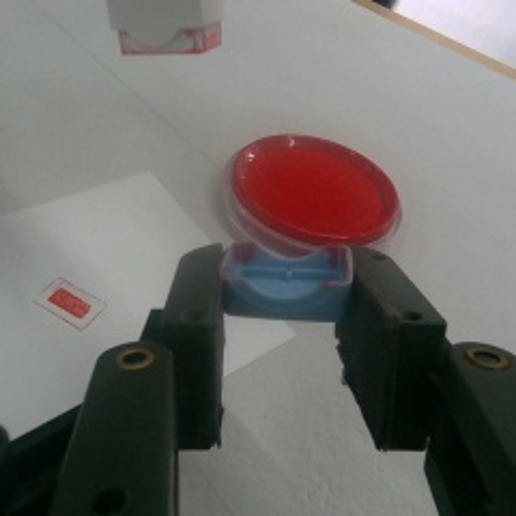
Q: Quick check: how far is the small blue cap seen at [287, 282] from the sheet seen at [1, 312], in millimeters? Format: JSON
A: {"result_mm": 113}
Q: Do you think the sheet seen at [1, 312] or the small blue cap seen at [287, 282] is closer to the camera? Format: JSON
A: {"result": "small blue cap"}
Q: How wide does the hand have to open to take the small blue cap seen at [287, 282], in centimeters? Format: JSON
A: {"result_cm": 1.1}
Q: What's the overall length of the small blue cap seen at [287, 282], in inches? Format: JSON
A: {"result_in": 0.9}
